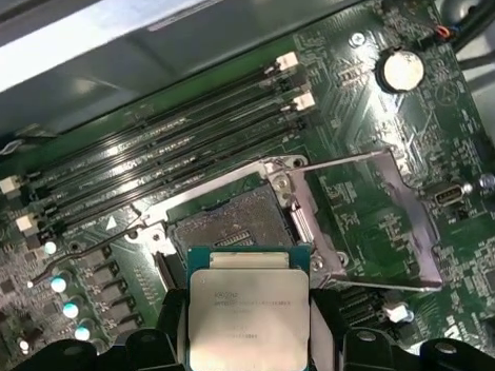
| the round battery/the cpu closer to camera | the cpu |
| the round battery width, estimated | 2.3 centimeters |
